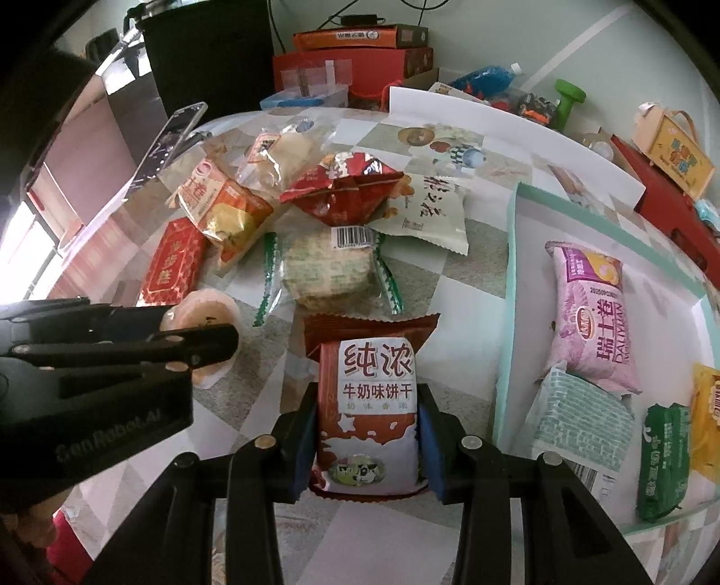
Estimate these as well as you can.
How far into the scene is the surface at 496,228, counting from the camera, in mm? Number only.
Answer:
186
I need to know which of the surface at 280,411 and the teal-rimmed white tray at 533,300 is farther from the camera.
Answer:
teal-rimmed white tray at 533,300
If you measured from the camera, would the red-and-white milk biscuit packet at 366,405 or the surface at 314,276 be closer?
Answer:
red-and-white milk biscuit packet at 366,405
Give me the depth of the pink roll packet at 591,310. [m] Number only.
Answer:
0.108
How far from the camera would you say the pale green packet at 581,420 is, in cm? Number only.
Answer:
8.8
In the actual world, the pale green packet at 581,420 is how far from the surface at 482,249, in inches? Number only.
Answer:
5.0
